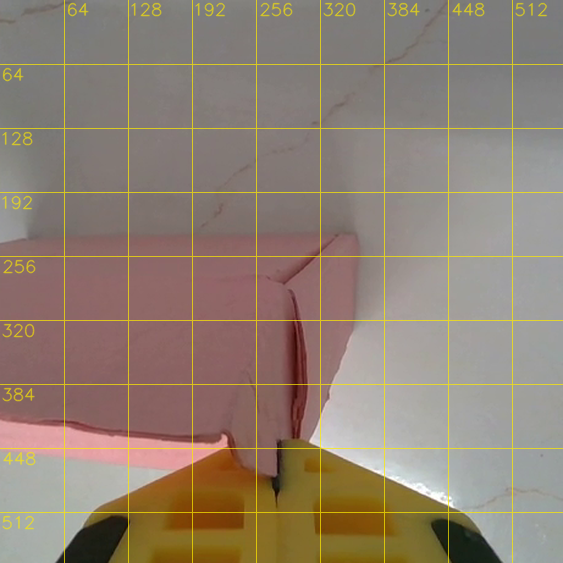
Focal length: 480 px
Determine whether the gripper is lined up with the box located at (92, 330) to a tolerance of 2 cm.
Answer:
no
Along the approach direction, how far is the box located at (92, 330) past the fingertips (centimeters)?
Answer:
about 1.3 cm
